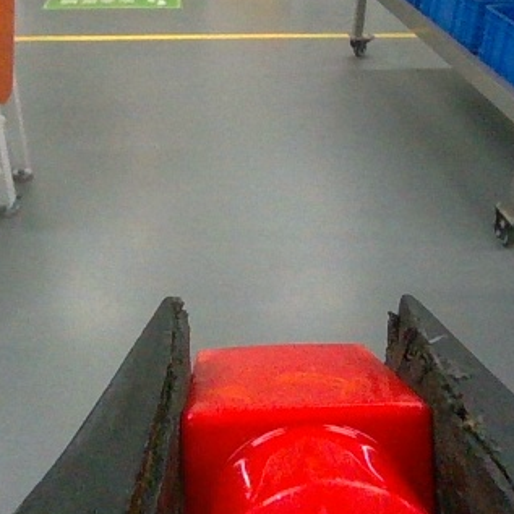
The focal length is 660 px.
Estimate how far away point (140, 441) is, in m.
0.069
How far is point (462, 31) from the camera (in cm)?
206.6
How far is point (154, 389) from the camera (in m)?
0.076
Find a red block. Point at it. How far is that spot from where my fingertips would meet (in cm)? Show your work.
Where the fingertips would meet: pixel (285, 335), depth ≈ 10.1 cm
Red block: pixel (307, 441), depth ≈ 7.8 cm
Ahead = object depth - fingertip depth = 7.8 - 10.1 = -2.3 cm
Right of the fingertips ≈ 0.1 cm
Down from the fingertips ≈ 0.8 cm
Distance = sqrt(ahead^2 + right^2 + down^2) = sqrt((-2.3)^2 + 0.1^2 + 0.8^2) = 2.4 cm
